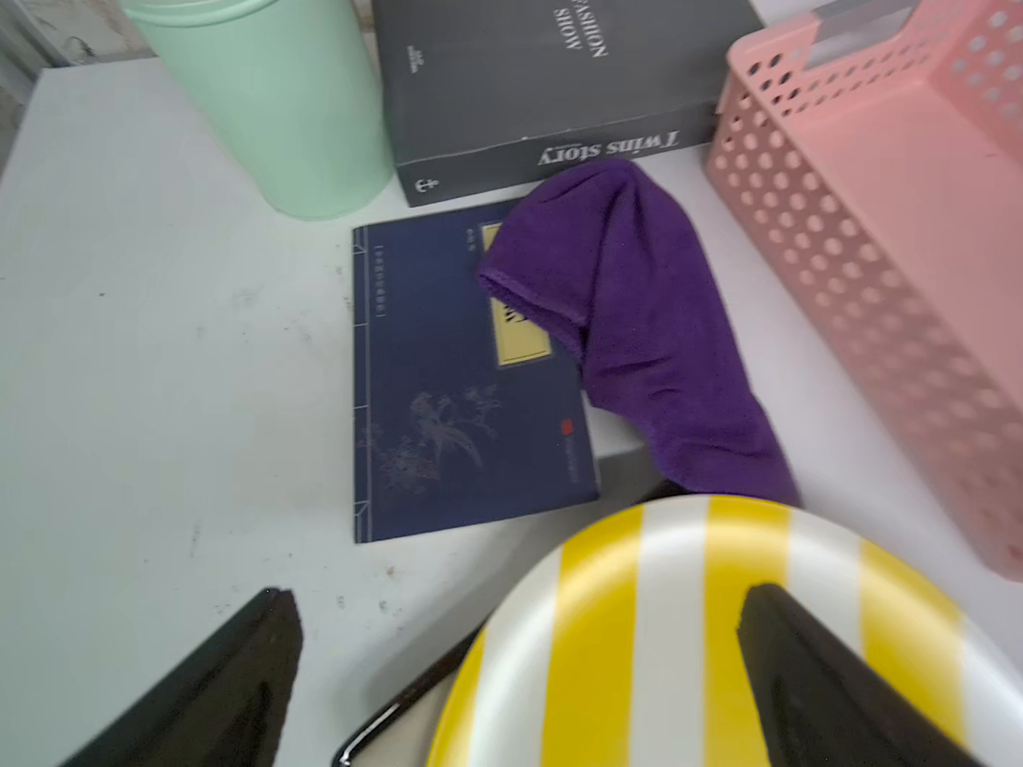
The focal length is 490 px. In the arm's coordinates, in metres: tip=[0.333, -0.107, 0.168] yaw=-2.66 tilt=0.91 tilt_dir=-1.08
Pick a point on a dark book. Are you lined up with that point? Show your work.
Dark book: pixel (554, 59)
Going straight down, the gripper lands at: (528, 589)
Offset right in the picture ≈ 0.020 m
Offset up in the picture ≈ 0.308 m
Picture right, in the arm's axes = (cos(yaw), sin(yaw)) = (cos(-2.66), sin(-2.66)) = (-0.886, -0.463)
Picture up, in the arm's axes = (-sin(yaw), cos(yaw)) = (0.463, -0.886)
Move = offset right × picture right + offset up × picture up = 0.020 × (-0.886, -0.463) + 0.308 × (0.463, -0.886) = (0.125, -0.282) m
Target = tip + move = (0.333, -0.107) + (0.125, -0.282) = (0.458, -0.389) m
Length of the move = √(0.125² + (-0.282)²) = 0.308 m
Lined up (within 0.02 m)? 0.308 ≥ 0.02, so no
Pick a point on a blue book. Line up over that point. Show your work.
Blue book: pixel (471, 436)
Going straight down, the gripper lands at: (528, 589)
Offset right in the picture ≈ -0.031 m
Offset up in the picture ≈ 0.070 m
Picture right, in the arm's axes = (cos(yaw), sin(yaw)) = (cos(-2.66), sin(-2.66)) = (-0.886, -0.463)
Picture up, in the arm's axes = (-sin(yaw), cos(yaw)) = (0.463, -0.886)
Move = offset right × picture right + offset up × picture up = -0.031 × (-0.886, -0.463) + 0.070 × (0.463, -0.886) = (0.060, -0.048) m
Target = tip + move = (0.333, -0.107) + (0.060, -0.048) = (0.393, -0.155) m
Length of the move = √(0.060² + (-0.048)²) = 0.077 m
Lined up before moving (within 0.02 m)? 0.077 ≥ 0.02, so no
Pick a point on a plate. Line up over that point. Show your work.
Plate: pixel (601, 680)
Going straight down, the gripper lands at: (528, 589)
Offset right in the picture ≈ 0.033 m
Offset up in the picture ≈ -0.034 m
Picture right, in the arm's axes = (cos(yaw), sin(yaw)) = (cos(-2.66), sin(-2.66)) = (-0.886, -0.463)
Picture up, in the arm's axes = (-sin(yaw), cos(yaw)) = (0.463, -0.886)
Move = offset right × picture right + offset up × picture up = 0.033 × (-0.886, -0.463) + (-0.034) × (0.463, -0.886) = (-0.045, 0.015) m
Target = tip + move = (0.333, -0.107) + (-0.045, 0.015) = (0.288, -0.092) m
Length of the move = √((-0.045)² + 0.015²) = 0.047 m
Lined up before moving (within 0.02 m)? 0.047 ≥ 0.02, so no
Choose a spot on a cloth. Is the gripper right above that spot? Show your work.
Cloth: pixel (592, 261)
Going straight down, the gripper lands at: (528, 589)
Offset right in the picture ≈ 0.039 m
Offset up in the picture ≈ 0.160 m
Picture right, in the arm's axes = (cos(yaw), sin(yaw)) = (cos(-2.66), sin(-2.66)) = (-0.886, -0.463)
Picture up, in the arm's axes = (-sin(yaw), cos(yaw)) = (0.463, -0.886)
Move = offset right × picture right + offset up × picture up = 0.039 × (-0.886, -0.463) + 0.160 × (0.463, -0.886) = (0.040, -0.160) m
Target = tip + move = (0.333, -0.107) + (0.040, -0.160) = (0.373, -0.267) m
Length of the move = √(0.040² + (-0.160)²) = 0.165 m
Lined up (within 0.02 m)? 0.165 ≥ 0.02, so no
